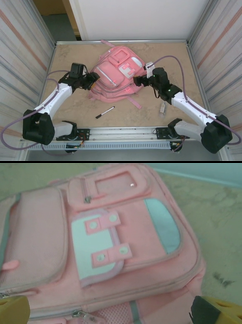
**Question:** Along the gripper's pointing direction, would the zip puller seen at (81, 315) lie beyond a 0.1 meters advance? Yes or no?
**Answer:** no

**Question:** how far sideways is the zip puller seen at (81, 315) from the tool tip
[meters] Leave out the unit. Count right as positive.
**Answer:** -0.037

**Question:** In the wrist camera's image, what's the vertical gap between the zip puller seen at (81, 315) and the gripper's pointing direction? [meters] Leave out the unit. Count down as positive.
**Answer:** 0.101

